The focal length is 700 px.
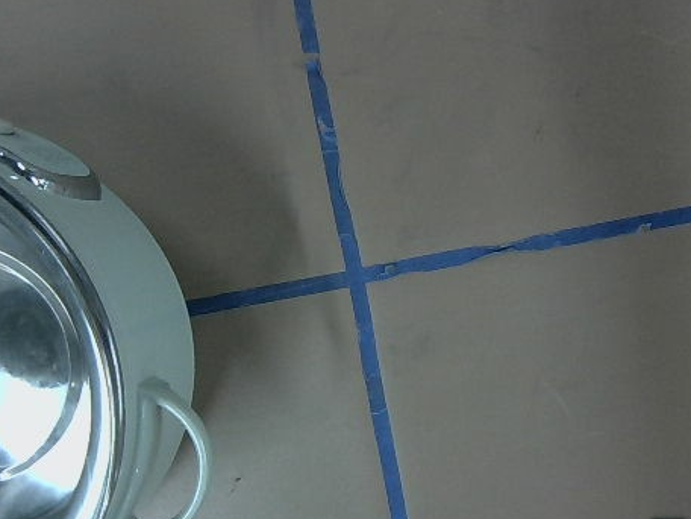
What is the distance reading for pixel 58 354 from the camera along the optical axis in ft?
1.26

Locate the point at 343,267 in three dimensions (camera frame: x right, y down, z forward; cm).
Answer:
(-0.1, 0.5, 41.9)

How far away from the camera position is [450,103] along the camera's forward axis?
41.2 cm

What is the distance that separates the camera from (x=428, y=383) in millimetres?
420

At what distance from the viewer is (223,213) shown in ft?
1.38

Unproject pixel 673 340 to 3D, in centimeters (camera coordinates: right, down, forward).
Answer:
(19.8, 4.9, 41.3)

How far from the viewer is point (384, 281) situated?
41.8 centimetres

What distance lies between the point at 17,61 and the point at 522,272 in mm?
321

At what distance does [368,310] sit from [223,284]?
0.289 feet

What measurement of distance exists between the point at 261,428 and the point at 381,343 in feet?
0.29

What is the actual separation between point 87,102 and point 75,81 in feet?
0.05

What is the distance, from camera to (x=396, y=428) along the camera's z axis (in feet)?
1.39

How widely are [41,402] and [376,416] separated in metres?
0.19

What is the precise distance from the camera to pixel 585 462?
0.42 m

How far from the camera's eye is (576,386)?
0.42 m

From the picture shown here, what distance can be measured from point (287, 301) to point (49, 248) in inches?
6.12

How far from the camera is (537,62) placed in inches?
16.08

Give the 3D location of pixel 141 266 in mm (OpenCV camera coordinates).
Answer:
(-105, 4, 370)
